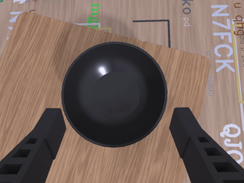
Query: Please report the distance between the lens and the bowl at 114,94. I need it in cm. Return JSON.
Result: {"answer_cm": 21.7}
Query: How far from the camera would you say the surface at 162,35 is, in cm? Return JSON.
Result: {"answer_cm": 23.0}
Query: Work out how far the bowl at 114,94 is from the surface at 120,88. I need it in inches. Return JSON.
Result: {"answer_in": 0.5}
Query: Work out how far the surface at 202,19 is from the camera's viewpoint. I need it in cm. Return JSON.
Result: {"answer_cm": 23.0}
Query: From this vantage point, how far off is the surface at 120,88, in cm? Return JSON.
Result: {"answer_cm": 21.8}
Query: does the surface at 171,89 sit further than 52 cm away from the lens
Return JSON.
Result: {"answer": false}
